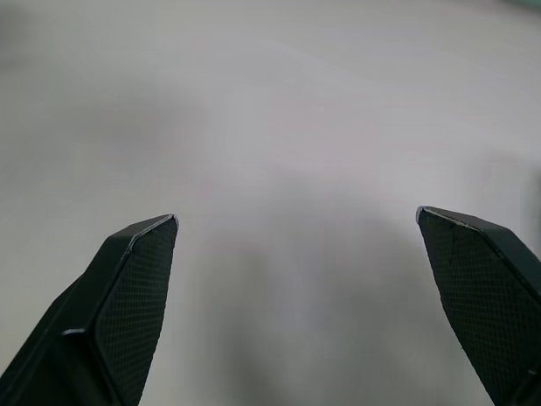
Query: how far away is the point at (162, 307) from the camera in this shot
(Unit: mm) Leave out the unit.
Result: 88
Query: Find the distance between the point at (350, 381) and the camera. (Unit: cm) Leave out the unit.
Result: 11.6
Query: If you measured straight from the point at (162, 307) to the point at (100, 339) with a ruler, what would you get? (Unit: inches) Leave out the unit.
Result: 1.2
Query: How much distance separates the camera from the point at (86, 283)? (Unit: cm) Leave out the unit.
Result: 6.2
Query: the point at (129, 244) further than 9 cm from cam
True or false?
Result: false
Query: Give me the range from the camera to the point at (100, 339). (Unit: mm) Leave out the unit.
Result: 57
